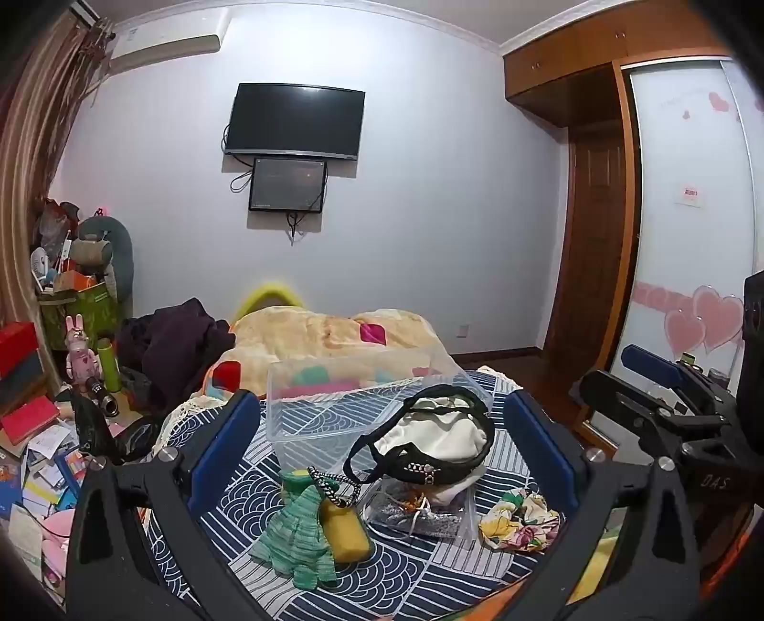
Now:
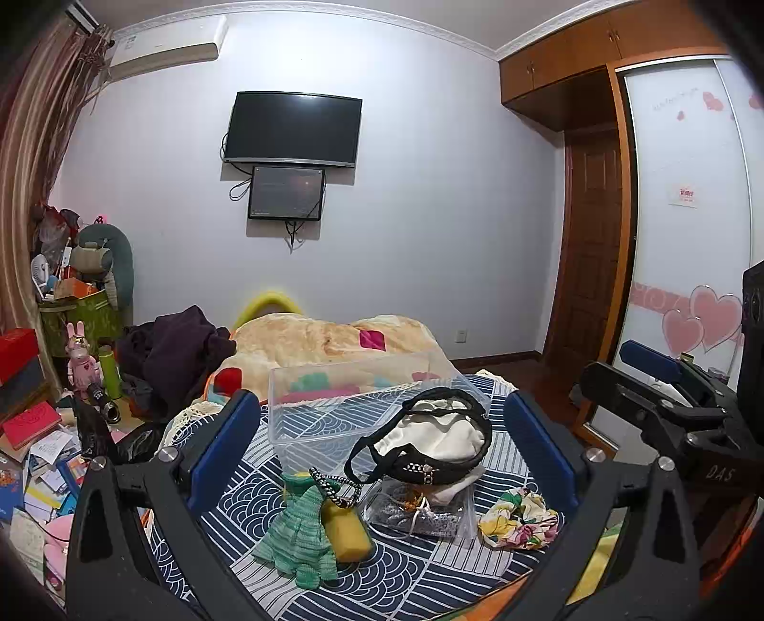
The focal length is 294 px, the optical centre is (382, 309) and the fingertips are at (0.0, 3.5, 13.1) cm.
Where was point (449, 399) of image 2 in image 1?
[451, 397]
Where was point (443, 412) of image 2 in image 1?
[445, 410]
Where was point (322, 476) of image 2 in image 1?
[321, 475]
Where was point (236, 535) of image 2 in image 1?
[233, 533]
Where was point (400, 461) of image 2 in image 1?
[401, 460]
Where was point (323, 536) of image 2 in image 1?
[321, 536]
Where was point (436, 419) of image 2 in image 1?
[438, 417]
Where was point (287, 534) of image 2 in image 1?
[284, 534]
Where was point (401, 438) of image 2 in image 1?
[402, 436]
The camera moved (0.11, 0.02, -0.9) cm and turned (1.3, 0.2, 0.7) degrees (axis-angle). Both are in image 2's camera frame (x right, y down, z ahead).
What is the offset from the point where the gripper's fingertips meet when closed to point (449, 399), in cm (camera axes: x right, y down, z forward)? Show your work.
Match in image 1: (451, 397)
Lens distortion: small
With the camera's turn undone = (451, 397) rotated by (-1.3, -0.2, -0.7) degrees = (452, 403)
Parallax in y = 403 - 399 = 4 px, too small to triangulate
Estimated depth ≈ 30.3 cm
Right of the camera ≈ 7.2 cm
Down from the camera ≈ 9.8 cm
Offset = (right, down, depth) - fingertips = (7.2, 9.8, 30.3) - (0.0, 3.5, 13.1) = (7.2, 6.3, 17.2) cm
Between the fingers? no
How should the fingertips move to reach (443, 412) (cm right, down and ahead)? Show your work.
Match in image 1: (445, 410)
Lens distortion: small
With the camera's turn undone = (445, 410) rotated by (-1.3, -0.2, -0.7) degrees = (446, 417)
Parallax in y = 417 - 412 = 5 px, too small to triangulate
Estimated depth ≈ 28.0 cm
Right of the camera ≈ 6.2 cm
Down from the camera ≈ 10.4 cm
Offset = (right, down, depth) - fingertips = (6.2, 10.4, 28.0) - (0.0, 3.5, 13.1) = (6.2, 6.9, 14.9) cm
Between the fingers? no
